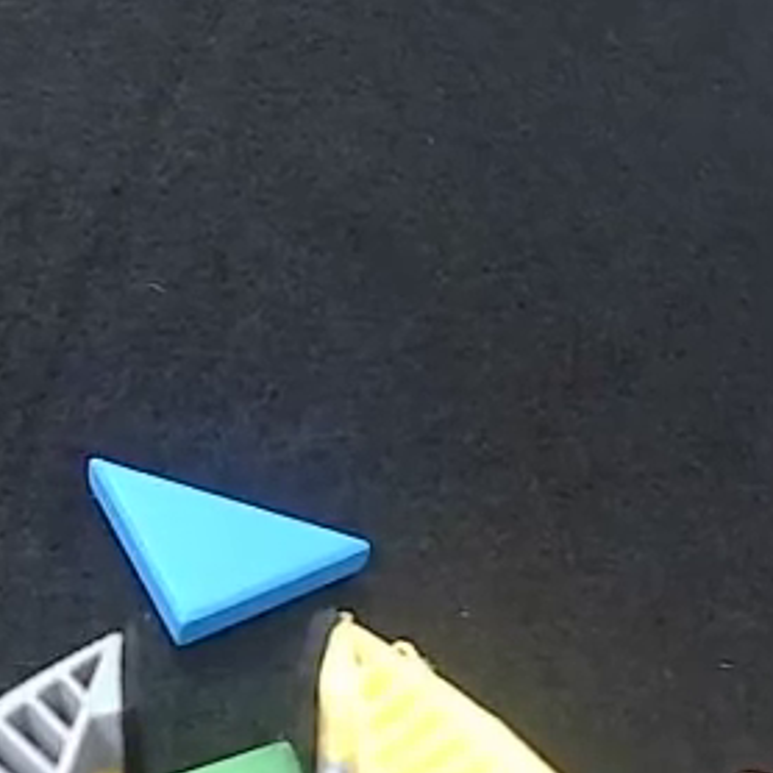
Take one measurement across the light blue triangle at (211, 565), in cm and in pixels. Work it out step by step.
Physical size: about 2.1 cm
Edge pixels: (188, 643), (232, 499)
Apparent size = sqrt((232 - 188)^2 + (643 - 499)^2) = 151 px
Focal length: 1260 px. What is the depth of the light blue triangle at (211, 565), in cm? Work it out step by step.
Depth = focal length * physical size / apparent size = 1260 * 2.1 / 151 = 17.5 cm
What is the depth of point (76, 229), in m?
0.21
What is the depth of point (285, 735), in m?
0.17
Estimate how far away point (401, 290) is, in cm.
21.2
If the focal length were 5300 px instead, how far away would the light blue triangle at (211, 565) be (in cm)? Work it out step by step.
Depth = focal length * physical size / apparent size = 5300 * 2.1 / 151 = 73.7 cm
